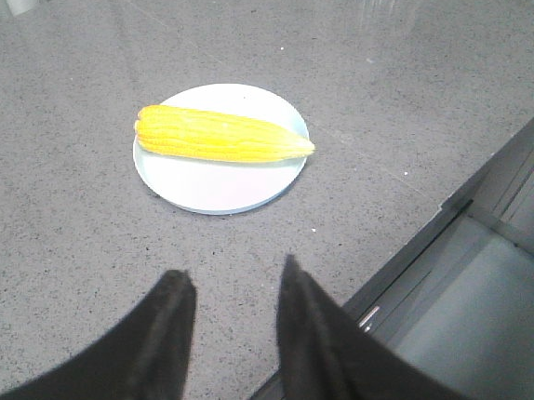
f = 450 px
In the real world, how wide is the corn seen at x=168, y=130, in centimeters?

Approx. 4.5 centimeters.

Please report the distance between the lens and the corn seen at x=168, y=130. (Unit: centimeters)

Approx. 45.1 centimeters.

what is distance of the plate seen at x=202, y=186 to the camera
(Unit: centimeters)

Approx. 45.8 centimeters.

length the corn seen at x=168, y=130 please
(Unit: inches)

Approx. 7.1 inches.

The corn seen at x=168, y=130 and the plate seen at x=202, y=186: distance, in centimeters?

Approx. 6.4 centimeters.

